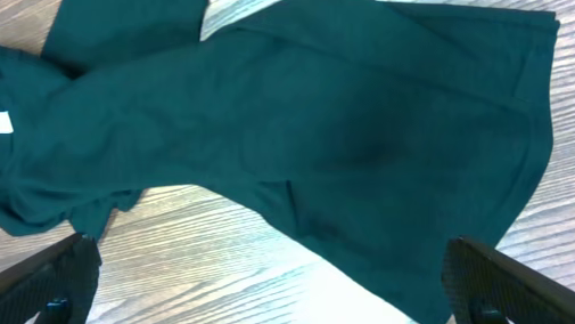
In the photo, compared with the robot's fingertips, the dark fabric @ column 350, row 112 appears higher.
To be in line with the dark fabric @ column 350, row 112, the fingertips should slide 0.076 m right.
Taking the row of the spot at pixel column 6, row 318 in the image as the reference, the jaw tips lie above it.
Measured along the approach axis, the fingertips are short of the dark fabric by 0.260 m.
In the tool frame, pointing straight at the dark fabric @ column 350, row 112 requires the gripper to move down.
